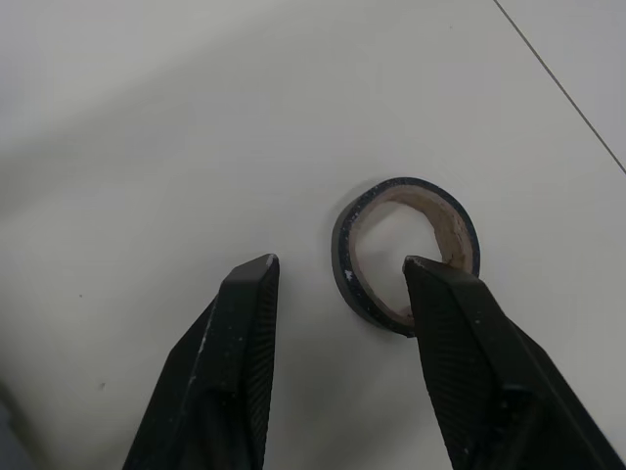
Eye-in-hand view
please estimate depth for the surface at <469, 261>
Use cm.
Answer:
10.7 centimetres
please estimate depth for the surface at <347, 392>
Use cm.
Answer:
9.7 centimetres
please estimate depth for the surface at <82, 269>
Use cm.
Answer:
9.6 centimetres
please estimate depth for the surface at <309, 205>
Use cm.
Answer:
10.8 centimetres
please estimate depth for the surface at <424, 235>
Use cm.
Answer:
11.2 centimetres
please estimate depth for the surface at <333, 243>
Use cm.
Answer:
10.6 centimetres
